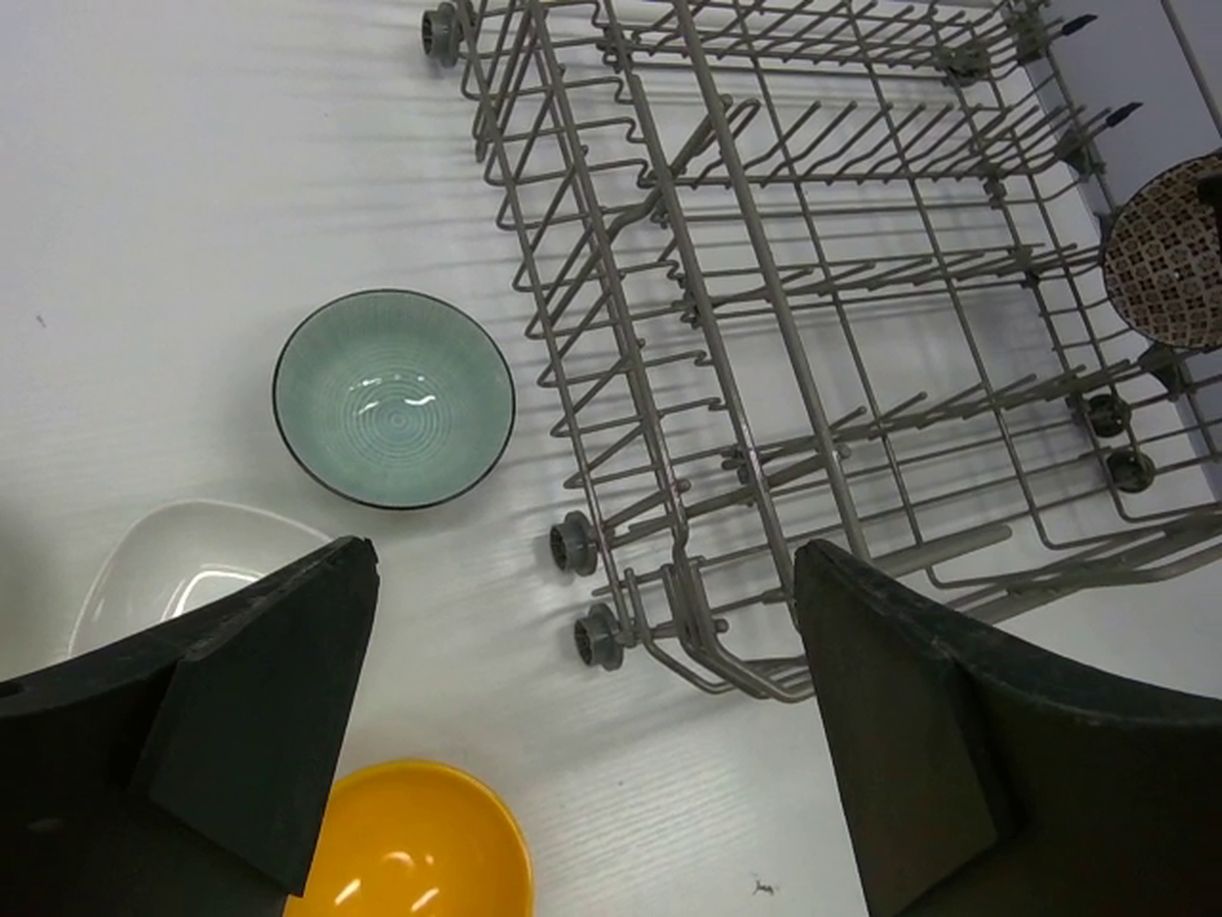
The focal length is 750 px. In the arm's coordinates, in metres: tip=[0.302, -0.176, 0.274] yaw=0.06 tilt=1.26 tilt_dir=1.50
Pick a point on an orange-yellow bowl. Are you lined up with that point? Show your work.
Orange-yellow bowl: at (417, 841)
Where the gripper would land if lowered vertically: (428, 664)
Error right in the picture ≈ -0.002 m
Error up in the picture ≈ -0.080 m
Picture right, in the arm's axes = (cos(yaw), sin(yaw)) = (cos(0.06), sin(0.06)) = (0.998, 0.060)
Picture up, in the arm's axes = (-sin(yaw), cos(yaw)) = (-0.060, 0.998)
Move = error right × picture right + error up × picture up = -0.002 × (0.998, 0.060) + (-0.080) × (-0.060, 0.998) = (0.003, -0.080) m
Goal = tip + move = (0.302, -0.176) + (0.003, -0.080) = (0.305, -0.256) m
Distance to move = √(0.003² + (-0.080)²) = 0.080 m
Lined up (within 0.02 m)? 0.080 ≥ 0.02, so no
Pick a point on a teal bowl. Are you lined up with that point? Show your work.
Teal bowl: at (392, 390)
Where the gripper would land if lowered vertically: (428, 664)
Error right in the picture ≈ -0.032 m
Error up in the picture ≈ 0.134 m
Picture right, in the arm's axes = (cos(yaw), sin(yaw)) = (cos(0.06), sin(0.06)) = (0.998, 0.060)
Picture up, in the arm's axes = (-sin(yaw), cos(yaw)) = (-0.060, 0.998)
Move = error right × picture right + error up × picture up = -0.032 × (0.998, 0.060) + 0.134 × (-0.060, 0.998) = (-0.040, 0.132) m
Goal = tip + move = (0.302, -0.176) + (-0.040, 0.132) = (0.262, -0.044) m
Distance to move = √((-0.040)² + 0.132²) = 0.138 m
Lined up (within 0.02 m)? 0.138 ≥ 0.02, so no
